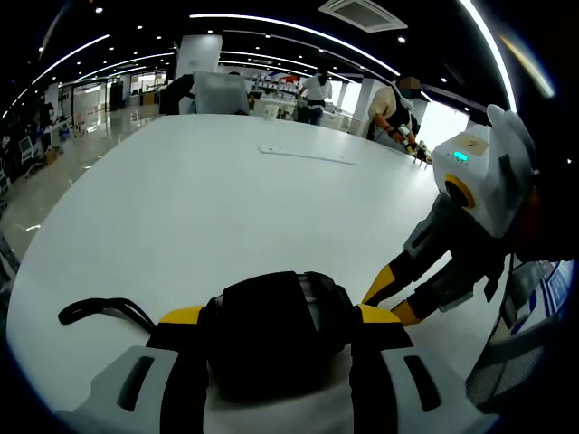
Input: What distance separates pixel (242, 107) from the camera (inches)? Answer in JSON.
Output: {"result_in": 44.5}
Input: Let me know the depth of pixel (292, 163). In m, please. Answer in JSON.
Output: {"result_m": 0.450}
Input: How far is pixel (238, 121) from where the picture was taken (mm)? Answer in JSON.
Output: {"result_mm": 772}
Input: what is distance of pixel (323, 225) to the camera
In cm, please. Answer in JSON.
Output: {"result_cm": 27.5}
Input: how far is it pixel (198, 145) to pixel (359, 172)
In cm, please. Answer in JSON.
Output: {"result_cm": 45.9}
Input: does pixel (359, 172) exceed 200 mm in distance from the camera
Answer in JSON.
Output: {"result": true}
